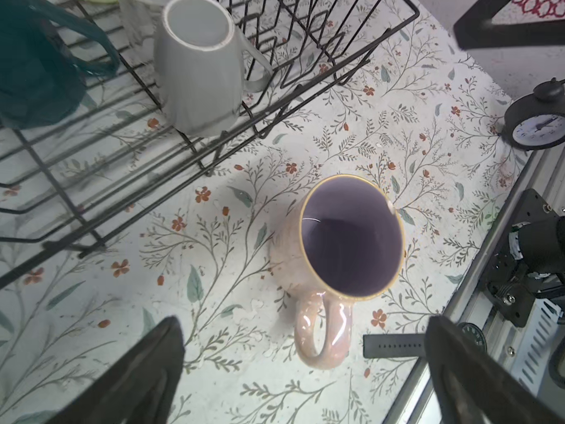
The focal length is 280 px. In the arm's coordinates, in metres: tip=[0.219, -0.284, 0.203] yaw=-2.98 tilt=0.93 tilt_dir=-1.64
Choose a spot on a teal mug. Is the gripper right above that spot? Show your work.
Teal mug: at (3, 59)
Spot straight below the gripper: (251, 317)
Gap right in the picture ≈ -0.186 m
Gap up in the picture ≈ 0.146 m
Picture right, in the arm's axes = (cos(yaw), sin(yaw)) = (cos(-2.98), sin(-2.98)) = (-0.987, -0.161)
Picture up, in the arm's axes = (-sin(yaw), cos(yaw)) = (0.161, -0.987)
Move = gap right * picture right + gap up * picture up = -0.186 * (-0.987, -0.161) + 0.146 * (0.161, -0.987) = (0.207, -0.114) m
Target = tip + move = (0.219, -0.284) + (0.207, -0.114) = (0.426, -0.398) m
Distance to move = sqrt(0.207^2 + (-0.114)^2) = 0.236 m
Lined up (within 0.02 m)? 0.236 >= 0.02, so no
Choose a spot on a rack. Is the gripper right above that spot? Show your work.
Rack: at (92, 170)
Spot straight below the gripper: (251, 317)
Gap right in the picture ≈ -0.161 m
Gap up in the picture ≈ 0.118 m
Picture right, in the arm's axes = (cos(yaw), sin(yaw)) = (cos(-2.98), sin(-2.98)) = (-0.987, -0.161)
Picture up, in the arm's axes = (-sin(yaw), cos(yaw)) = (0.161, -0.987)
Move = gap right * picture right + gap up * picture up = -0.161 * (-0.987, -0.161) + 0.118 * (0.161, -0.987) = (0.178, -0.091) m
Target = tip + move = (0.219, -0.284) + (0.178, -0.091) = (0.397, -0.375) m
Distance to move = sqrt(0.178^2 + (-0.091)^2) = 0.200 m
Lined up (within 0.02 m)? 0.200 >= 0.02, so no
